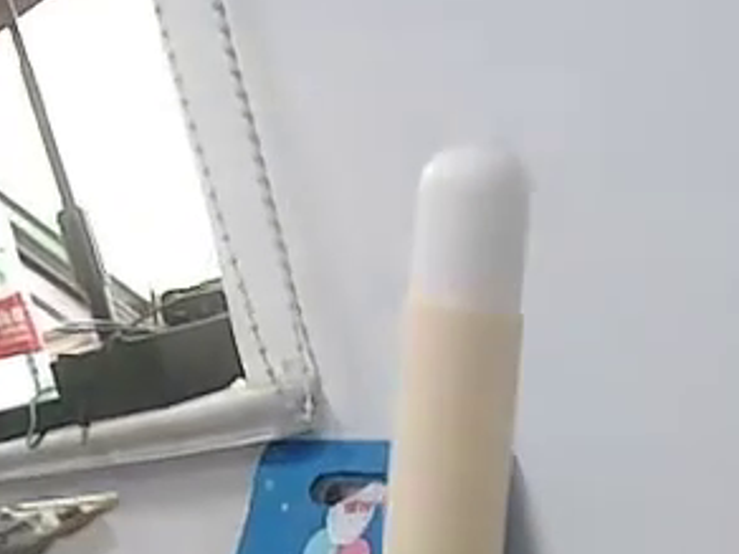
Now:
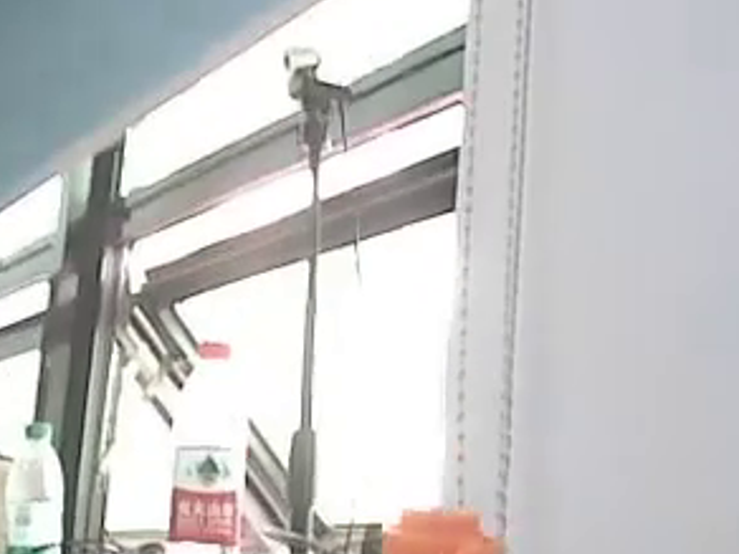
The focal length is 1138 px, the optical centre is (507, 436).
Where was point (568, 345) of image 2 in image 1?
[289, 41]
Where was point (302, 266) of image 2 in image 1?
[5, 35]
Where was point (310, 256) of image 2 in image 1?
[10, 21]
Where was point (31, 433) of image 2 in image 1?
out of view
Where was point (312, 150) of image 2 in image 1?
out of view
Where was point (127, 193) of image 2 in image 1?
out of view
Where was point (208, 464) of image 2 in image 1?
out of view
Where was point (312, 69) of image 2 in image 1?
out of view
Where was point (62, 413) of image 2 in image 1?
out of view
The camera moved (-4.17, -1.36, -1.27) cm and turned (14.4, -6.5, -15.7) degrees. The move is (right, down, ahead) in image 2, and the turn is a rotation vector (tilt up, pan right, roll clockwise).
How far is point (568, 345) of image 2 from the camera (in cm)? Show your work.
In image 1: (289, 41)
Lens distortion: small
With the camera's turn undone = (289, 41) rotated by (-14.4, 6.5, 15.7) degrees = (497, 317)
Shift in x = 497 - 568 = -71 px
Pixels from centre = 497 - 507 = -10 px
Depth = (focal length × move right - pixels from centre × move ahead) / shift = (1138 × (-4.17) - (-10) × (-1.27)) / (-71) = (-4745.46 - 12.7) / (-71) = -4758.16 / (-71) = 67.0 cm
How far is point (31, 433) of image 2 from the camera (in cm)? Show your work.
In image 1: out of view, so can't triangulate
Depth ≈ 141.4 cm
